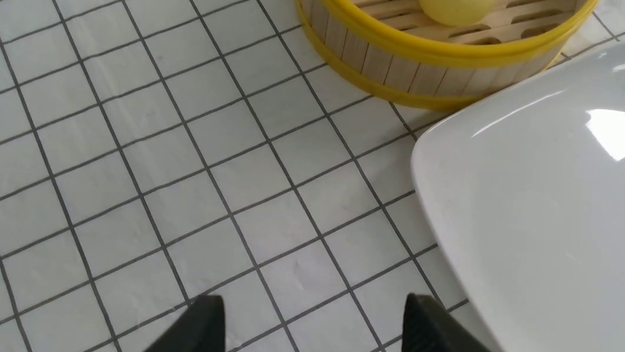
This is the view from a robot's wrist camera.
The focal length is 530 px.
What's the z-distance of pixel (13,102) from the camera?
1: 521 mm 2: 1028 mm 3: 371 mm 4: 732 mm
3
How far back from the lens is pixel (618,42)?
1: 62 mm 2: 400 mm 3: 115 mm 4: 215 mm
2
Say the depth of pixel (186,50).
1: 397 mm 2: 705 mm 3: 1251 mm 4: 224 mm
1
